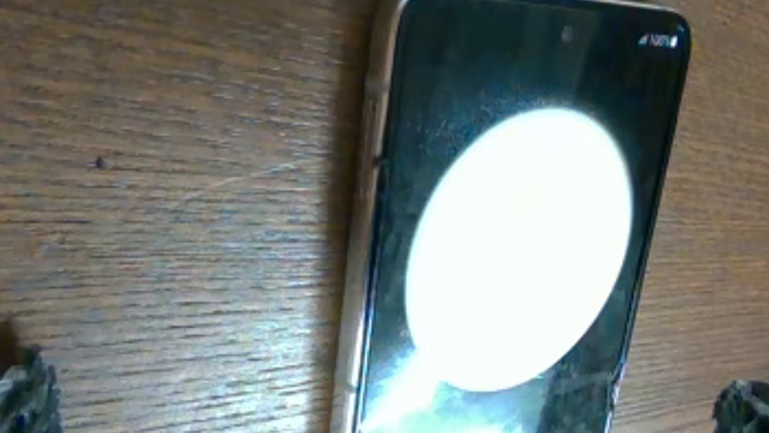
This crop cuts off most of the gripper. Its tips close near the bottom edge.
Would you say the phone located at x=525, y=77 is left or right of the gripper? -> right
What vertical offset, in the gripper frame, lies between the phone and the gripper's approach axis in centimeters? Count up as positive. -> 3.2
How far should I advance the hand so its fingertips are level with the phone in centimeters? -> 4.6
